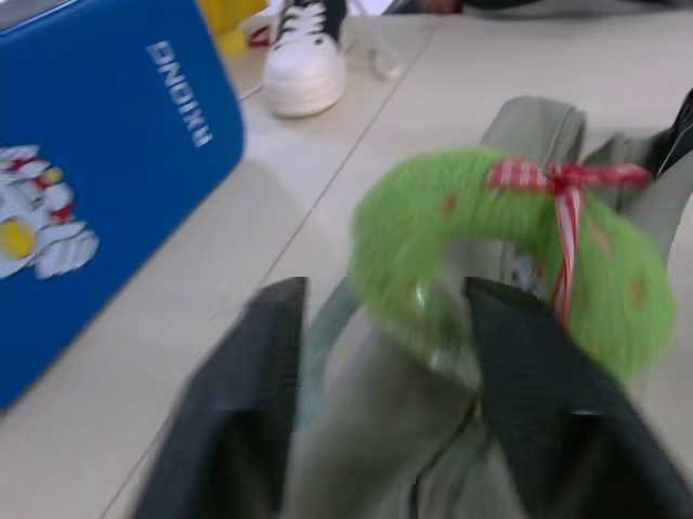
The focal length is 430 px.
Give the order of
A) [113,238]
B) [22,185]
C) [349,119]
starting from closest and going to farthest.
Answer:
1. [22,185]
2. [113,238]
3. [349,119]

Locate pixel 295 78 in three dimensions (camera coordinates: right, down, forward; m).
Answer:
(-0.057, -0.202, 0.469)

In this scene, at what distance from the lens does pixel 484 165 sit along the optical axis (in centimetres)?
11.5

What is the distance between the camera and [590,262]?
100 millimetres

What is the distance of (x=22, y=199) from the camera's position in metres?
0.27

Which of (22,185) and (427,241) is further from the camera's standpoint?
(22,185)

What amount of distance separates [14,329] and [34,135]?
0.13m

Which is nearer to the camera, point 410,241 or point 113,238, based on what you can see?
point 410,241

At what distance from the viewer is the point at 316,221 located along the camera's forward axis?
0.38 meters

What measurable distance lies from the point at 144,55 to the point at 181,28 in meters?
0.05

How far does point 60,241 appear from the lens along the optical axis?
11.62 inches

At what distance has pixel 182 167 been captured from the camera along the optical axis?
1.251ft

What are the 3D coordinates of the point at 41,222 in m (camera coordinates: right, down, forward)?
(-0.204, -0.026, 0.282)

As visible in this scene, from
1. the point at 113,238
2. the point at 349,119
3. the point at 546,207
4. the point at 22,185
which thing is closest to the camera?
the point at 546,207

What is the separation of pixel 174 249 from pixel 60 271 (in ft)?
0.33

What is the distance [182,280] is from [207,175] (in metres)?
0.11

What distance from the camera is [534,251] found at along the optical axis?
0.12m

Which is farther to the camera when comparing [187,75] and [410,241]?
[187,75]

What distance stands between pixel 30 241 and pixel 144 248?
93mm

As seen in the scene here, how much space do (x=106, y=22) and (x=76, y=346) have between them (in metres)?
0.24

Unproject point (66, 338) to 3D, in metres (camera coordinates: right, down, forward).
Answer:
(-0.211, 0.059, 0.318)

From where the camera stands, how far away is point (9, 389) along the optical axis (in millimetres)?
289

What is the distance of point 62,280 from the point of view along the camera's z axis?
0.30m
